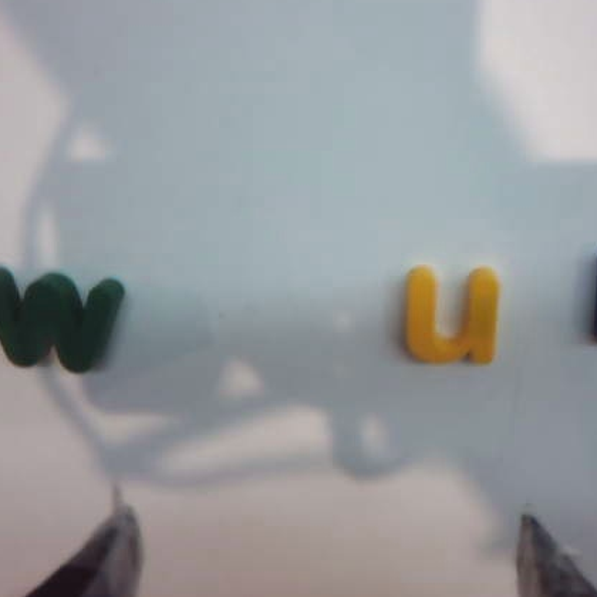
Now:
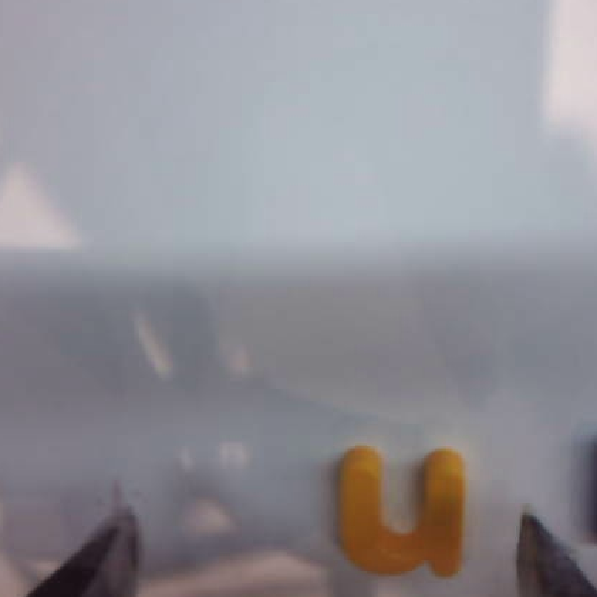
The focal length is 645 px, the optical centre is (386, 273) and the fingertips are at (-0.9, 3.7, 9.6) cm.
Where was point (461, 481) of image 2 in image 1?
[496, 287]
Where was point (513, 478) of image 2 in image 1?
[529, 289]
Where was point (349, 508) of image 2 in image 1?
[413, 313]
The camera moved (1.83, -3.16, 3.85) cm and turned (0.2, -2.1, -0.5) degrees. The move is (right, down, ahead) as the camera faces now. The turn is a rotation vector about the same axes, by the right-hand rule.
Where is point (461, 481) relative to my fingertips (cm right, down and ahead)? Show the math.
Match in image 1: (496, 287)
Lens distortion: small
Without the rotation = (496, 287) rotated by (-0.2, 2.1, 0.5) degrees = (520, 290)
Parallax in y = 290 − 481 = -191 px
Pixels from centre = 290 − 273 = 17 px
Depth = (focal length × move down − pixels from centre × move ahead) / parallax = (645 × (-3.16) − 17 × 3.85) / (-191) = (-2038.2 − 65.45) / (-191) = -2103.65 / (-191) = 11.0 cm
Right of the camera = (x − centre x) × depth / focal length = (461 − 386) × 11.0 / 645 = 1.3 cm
Down from the camera = (y − centre y) × depth / focal length = (481 − 273) × 11.0 / 645 = 3.5 cm
Offset = (right, down, depth) − fingertips = (1.3, 3.5, 11.0) − (-0.9, 3.7, 9.6) = (2.2, -0.2, 1.4) cm
Would the fingertips close on that exact spot? maybe
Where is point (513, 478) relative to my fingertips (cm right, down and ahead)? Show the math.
Match in image 1: (529, 289)
Lens distortion: small
Without the rotation = (529, 289) rotated by (-0.2, 2.1, 0.5) degrees = (554, 293)
Parallax in y = 293 − 478 = -185 px
Pixels from centre = 293 − 273 = 20 px
Depth = (focal length × move down − pixels from centre × move ahead) / parallax = (645 × (-3.16) − 20 × 3.85) / (-185) = (-2038.2 − 77) / (-185) = -2115.2 / (-185) = 11.4 cm
Right of the camera = (x − centre x) × depth / focal length = (513 − 386) × 11.4 / 645 = 2.2 cm
Down from the camera = (y − centre y) × depth / focal length = (478 − 273) × 11.4 / 645 = 3.6 cm
Offset = (right, down, depth) − fingertips = (2.2, 3.6, 11.4) − (-0.9, 3.7, 9.6) = (3.1, -0.1, 1.8) cm
Would the fingertips close on that exact spot? no
